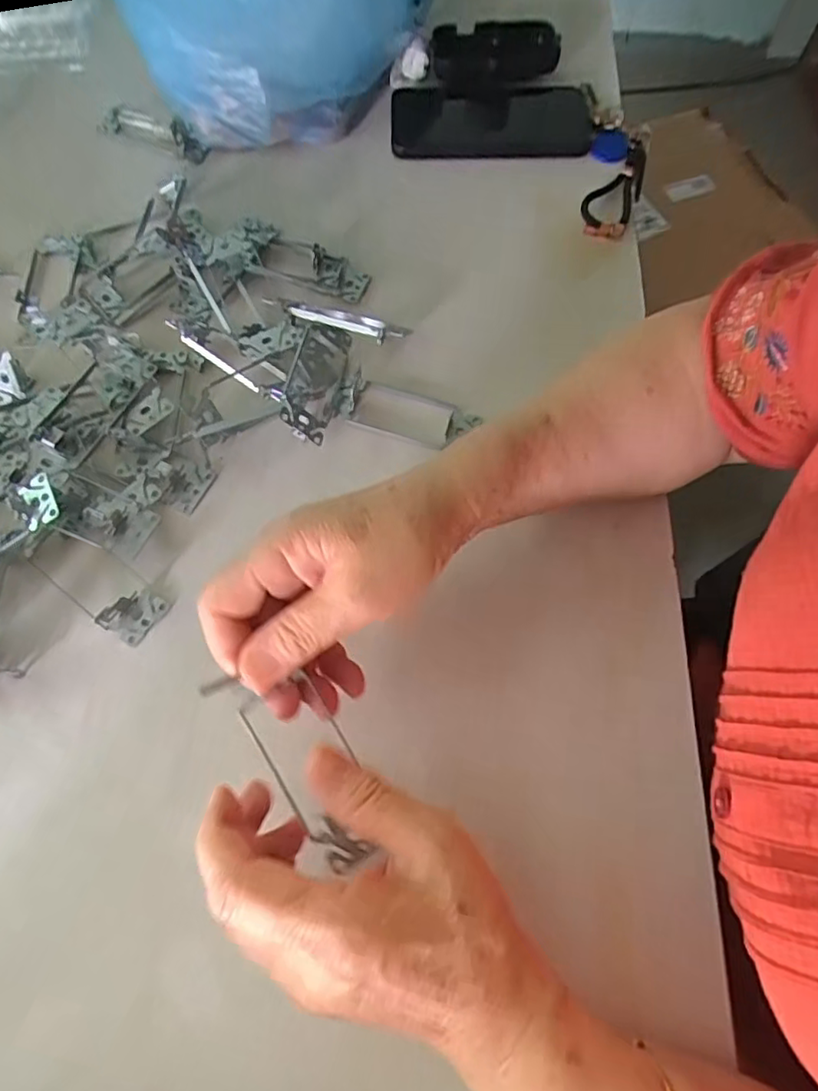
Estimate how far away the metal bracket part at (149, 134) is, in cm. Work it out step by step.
Opposite edges: (106, 114), (209, 150)
True size ≈ 9.3 cm
Size in pixels = √((209 − 106)² + (150 − 114)²) = 109 px
Focal length ≈ 600 px
Depth = focal length × true size ÷ size in pixels = 600 × 9.3 ÷ 109 = 51.2 cm
